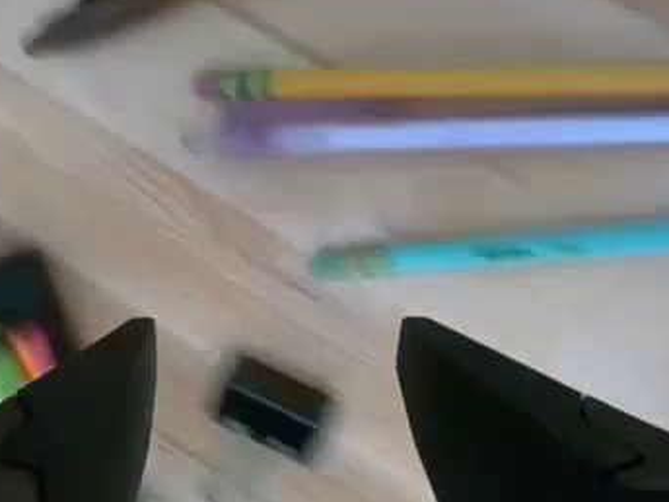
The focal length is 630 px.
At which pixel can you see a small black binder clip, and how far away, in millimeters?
(273,407), 180 millimeters

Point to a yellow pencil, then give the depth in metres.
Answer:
[531,84], 0.152 metres

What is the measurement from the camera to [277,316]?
0.582ft

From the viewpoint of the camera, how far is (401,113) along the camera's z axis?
158 mm

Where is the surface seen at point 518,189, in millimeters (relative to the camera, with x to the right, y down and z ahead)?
(43, -15, 161)

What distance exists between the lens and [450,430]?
0.091 meters

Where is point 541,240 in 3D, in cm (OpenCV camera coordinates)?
(4.9, -0.3, 16.2)

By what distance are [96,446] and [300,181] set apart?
0.350 feet

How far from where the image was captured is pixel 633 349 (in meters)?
0.169

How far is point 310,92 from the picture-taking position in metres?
0.158

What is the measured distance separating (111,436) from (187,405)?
11.7 centimetres

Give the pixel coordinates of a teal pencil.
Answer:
(590, 238)

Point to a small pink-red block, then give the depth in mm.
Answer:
(30,351), 184 mm

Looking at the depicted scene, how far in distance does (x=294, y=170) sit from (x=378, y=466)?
0.089 meters

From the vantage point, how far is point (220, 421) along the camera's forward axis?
0.612ft

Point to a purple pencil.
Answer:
[512,131]

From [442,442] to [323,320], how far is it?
0.279 feet

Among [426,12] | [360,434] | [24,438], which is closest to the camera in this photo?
[24,438]

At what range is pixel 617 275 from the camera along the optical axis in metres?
0.165

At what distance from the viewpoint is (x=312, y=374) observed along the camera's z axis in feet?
0.594

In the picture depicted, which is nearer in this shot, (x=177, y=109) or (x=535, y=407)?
(x=535, y=407)

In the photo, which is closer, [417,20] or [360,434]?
[417,20]
